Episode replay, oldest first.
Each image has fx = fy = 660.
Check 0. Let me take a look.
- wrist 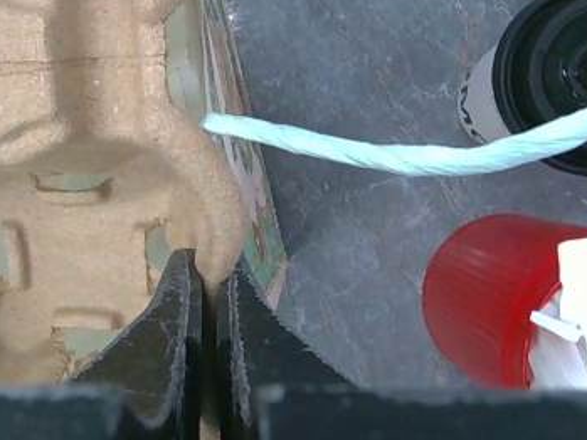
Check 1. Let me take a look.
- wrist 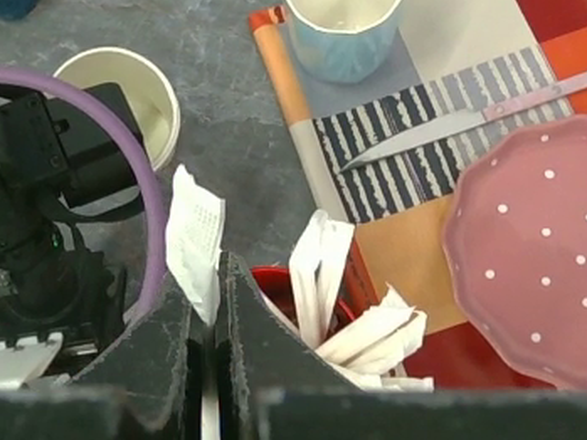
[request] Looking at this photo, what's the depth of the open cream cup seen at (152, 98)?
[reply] 46.2 cm
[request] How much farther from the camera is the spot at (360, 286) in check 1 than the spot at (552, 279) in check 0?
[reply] 21.7 cm
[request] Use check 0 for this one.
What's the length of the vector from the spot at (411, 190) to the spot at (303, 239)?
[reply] 7.4 cm
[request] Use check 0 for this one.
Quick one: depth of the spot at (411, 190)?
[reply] 42.0 cm
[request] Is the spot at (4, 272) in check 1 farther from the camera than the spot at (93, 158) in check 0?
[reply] yes
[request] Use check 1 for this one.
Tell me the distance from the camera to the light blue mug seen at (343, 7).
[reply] 51.5 cm
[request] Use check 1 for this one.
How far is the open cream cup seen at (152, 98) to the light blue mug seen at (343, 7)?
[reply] 17.1 cm
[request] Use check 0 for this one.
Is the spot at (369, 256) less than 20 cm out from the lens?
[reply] no
